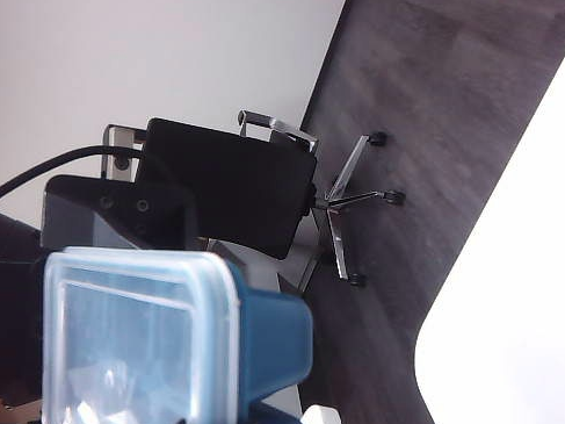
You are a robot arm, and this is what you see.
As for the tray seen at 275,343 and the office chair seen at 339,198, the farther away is the office chair.
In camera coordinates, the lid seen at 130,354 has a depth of 0.14 m.
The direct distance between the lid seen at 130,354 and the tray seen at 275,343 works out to 0.04 m.
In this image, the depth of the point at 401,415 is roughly 1.71 m.
